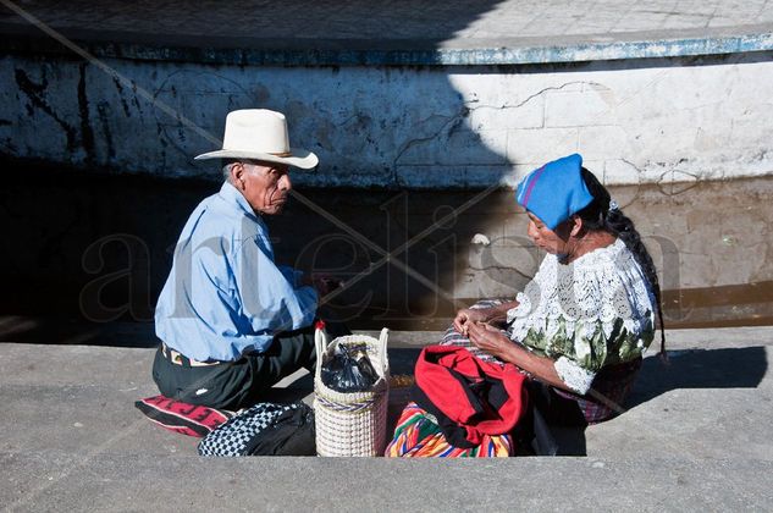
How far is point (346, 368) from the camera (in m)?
3.377
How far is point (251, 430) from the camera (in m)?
3.357
